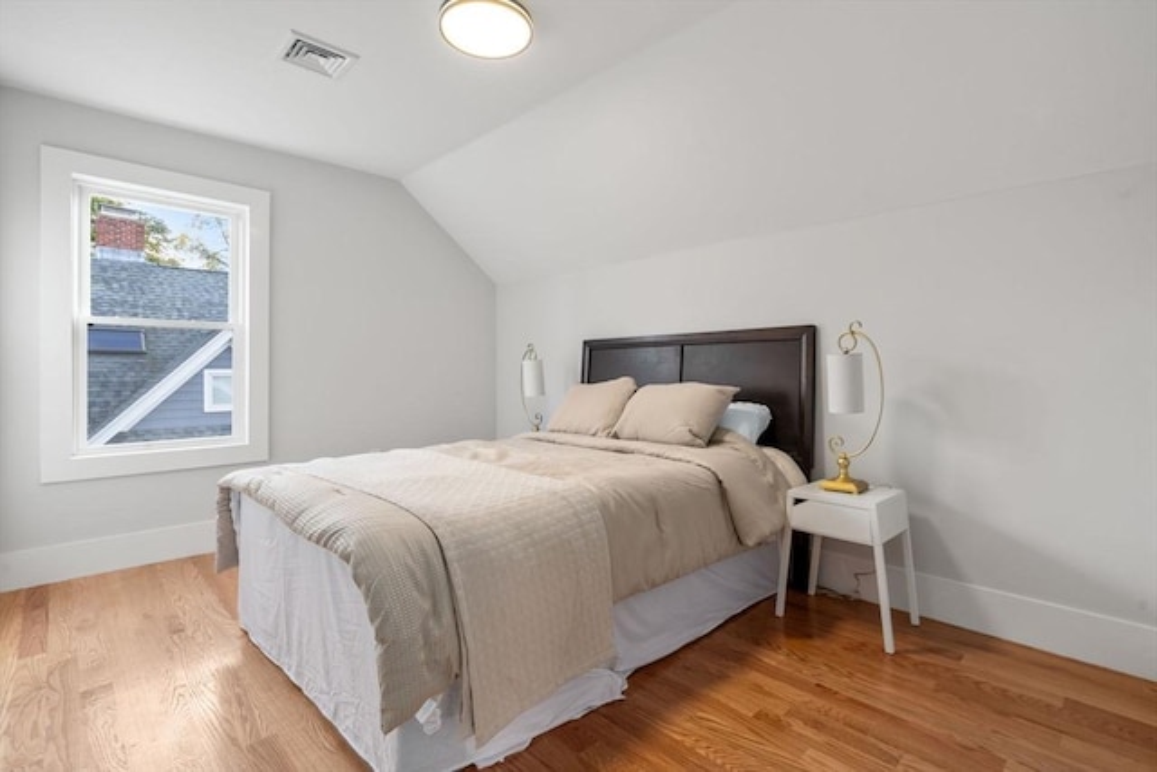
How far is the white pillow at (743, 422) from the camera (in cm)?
291.9
